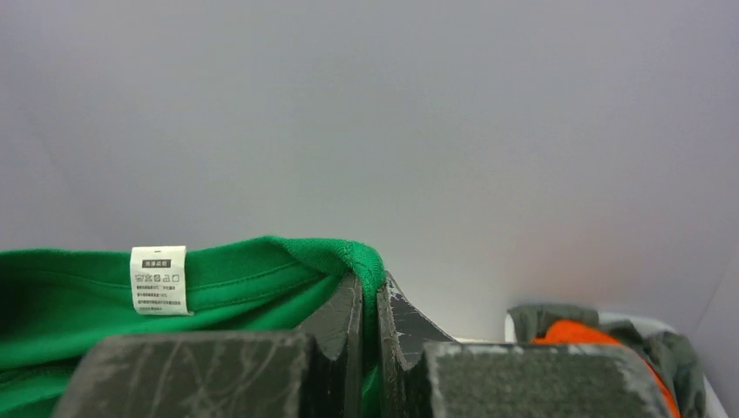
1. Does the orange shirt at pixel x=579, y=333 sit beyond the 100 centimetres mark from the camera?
no
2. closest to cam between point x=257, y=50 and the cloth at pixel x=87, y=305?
The cloth at pixel x=87, y=305 is nearer.
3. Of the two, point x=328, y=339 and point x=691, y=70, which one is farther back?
Point x=691, y=70 is more distant.
